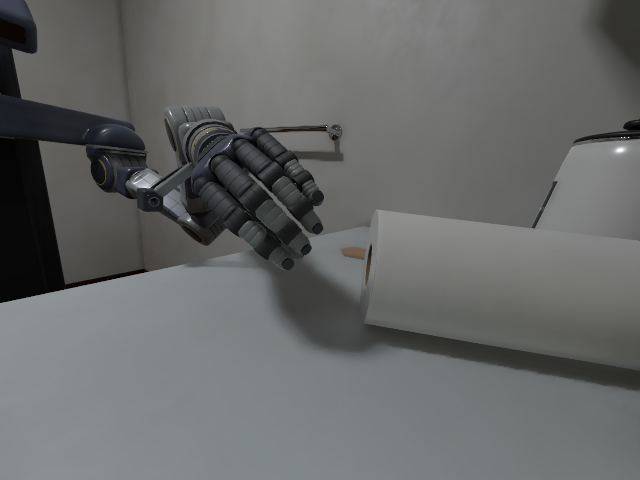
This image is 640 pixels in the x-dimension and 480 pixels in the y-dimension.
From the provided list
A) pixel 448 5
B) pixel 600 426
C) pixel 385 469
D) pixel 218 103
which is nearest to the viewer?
pixel 385 469

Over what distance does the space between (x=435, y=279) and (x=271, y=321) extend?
0.146 m

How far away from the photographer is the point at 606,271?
17.3cm

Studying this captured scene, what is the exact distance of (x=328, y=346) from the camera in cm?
19.9

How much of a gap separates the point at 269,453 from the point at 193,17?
1610 mm

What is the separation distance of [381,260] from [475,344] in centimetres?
13.1

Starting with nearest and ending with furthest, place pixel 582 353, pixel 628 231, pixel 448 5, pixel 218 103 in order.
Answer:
1. pixel 582 353
2. pixel 628 231
3. pixel 448 5
4. pixel 218 103

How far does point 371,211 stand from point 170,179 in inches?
21.08

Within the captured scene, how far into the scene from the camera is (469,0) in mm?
505

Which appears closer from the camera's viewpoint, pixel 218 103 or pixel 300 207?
pixel 300 207

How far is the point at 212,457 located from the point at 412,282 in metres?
0.157

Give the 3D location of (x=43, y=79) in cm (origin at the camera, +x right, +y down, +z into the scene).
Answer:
(-163.3, -94.8, 142.6)

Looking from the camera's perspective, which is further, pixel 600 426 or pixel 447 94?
pixel 447 94

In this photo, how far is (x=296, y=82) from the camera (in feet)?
2.654

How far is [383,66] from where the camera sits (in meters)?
0.630

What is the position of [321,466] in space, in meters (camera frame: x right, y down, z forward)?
(0.001, 0.110, 0.117)

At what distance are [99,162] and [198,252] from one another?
0.888 metres

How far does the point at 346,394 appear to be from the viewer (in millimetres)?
157

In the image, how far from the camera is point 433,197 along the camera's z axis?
0.601 meters

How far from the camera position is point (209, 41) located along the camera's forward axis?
42.05 inches

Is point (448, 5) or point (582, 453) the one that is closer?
point (582, 453)

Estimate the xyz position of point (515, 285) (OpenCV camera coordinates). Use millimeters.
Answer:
(141, 33, 174)

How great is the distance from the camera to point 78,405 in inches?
5.22
